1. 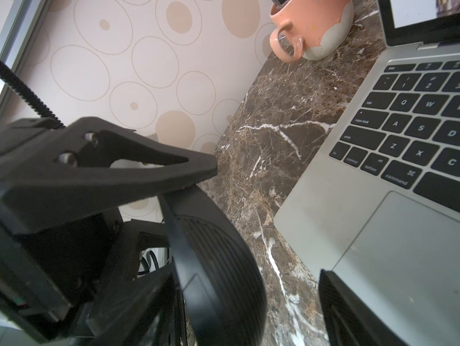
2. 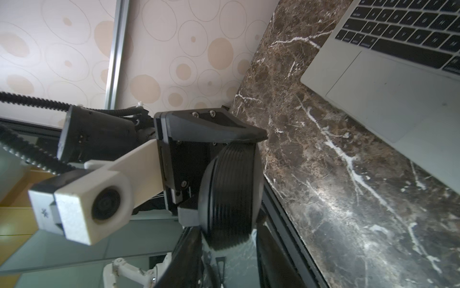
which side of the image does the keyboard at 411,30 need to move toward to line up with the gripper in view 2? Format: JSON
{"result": "left"}

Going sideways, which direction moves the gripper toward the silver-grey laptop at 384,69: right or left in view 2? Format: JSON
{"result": "right"}

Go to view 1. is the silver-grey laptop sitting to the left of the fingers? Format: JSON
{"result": false}

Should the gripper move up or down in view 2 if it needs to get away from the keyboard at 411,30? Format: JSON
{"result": "down"}

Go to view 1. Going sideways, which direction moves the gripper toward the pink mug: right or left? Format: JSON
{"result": "right"}

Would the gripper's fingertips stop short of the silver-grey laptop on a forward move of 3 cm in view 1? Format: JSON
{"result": true}

